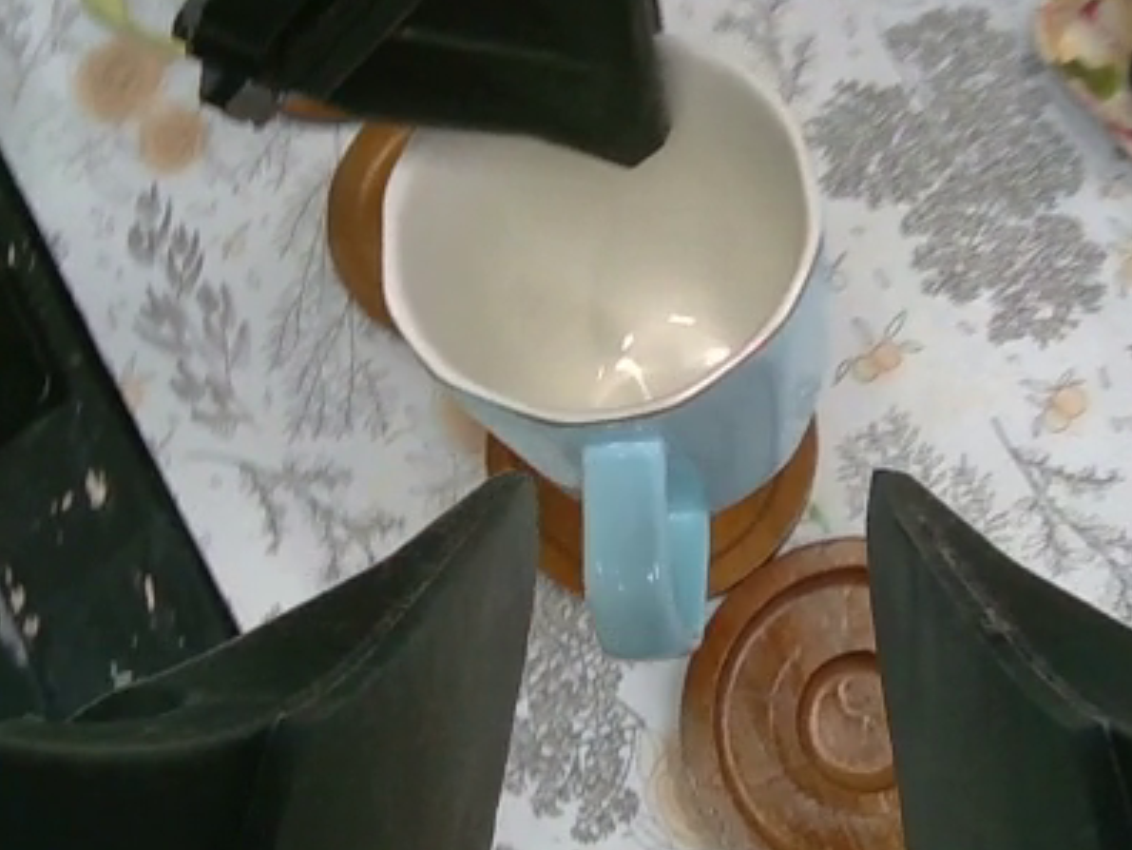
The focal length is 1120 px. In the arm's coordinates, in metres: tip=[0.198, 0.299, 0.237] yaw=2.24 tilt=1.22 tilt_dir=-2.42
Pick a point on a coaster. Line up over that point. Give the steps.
Coaster: at (782, 723)
Spot straight below the gripper: (795, 643)
Offset right in the image ~ -0.004 m
Offset up in the image ~ -0.023 m
Image right, in the arm's axes = (cos(yaw), sin(yaw)) = (cos(2.24), sin(2.24)) = (-0.620, 0.784)
Image up, in the arm's axes = (-sin(yaw), cos(yaw)) = (-0.784, -0.620)
Move = offset right * image right + offset up * image up = -0.004 * (-0.620, 0.784) + (-0.023) * (-0.784, -0.620) = (0.021, 0.011) m
New position = tip + move = (0.198, 0.299) + (0.021, 0.011) = (0.219, 0.310) m
Distance to move = sqrt(0.021**2 + 0.011**2) = 0.024 m
Already lined up (within 0.02 m)? 0.024 >= 0.02, so no
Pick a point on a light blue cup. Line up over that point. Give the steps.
Light blue cup: at (625, 318)
Spot straight below the gripper: (795, 643)
Offset right in the image ~ -0.031 m
Offset up in the image ~ 0.064 m
Image right, in the arm's axes = (cos(yaw), sin(yaw)) = (cos(2.24), sin(2.24)) = (-0.620, 0.784)
Image up, in the arm's axes = (-sin(yaw), cos(yaw)) = (-0.784, -0.620)
Move = offset right * image right + offset up * image up = -0.031 * (-0.620, 0.784) + 0.064 * (-0.784, -0.620) = (-0.031, -0.064) m
New position = tip + move = (0.198, 0.299) + (-0.031, -0.064) = (0.167, 0.235) m
Distance to move = sqrt((-0.031)**2 + (-0.064)**2) = 0.071 m
Already lined up (within 0.02 m)? 0.071 >= 0.02, so no
